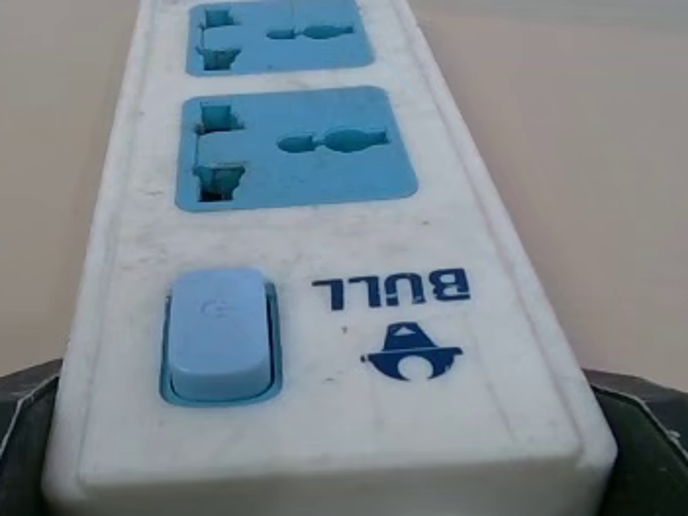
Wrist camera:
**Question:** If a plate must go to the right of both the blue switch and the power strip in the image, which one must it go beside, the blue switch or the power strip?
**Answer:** The power strip

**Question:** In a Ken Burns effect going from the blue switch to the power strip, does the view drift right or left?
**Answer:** Right

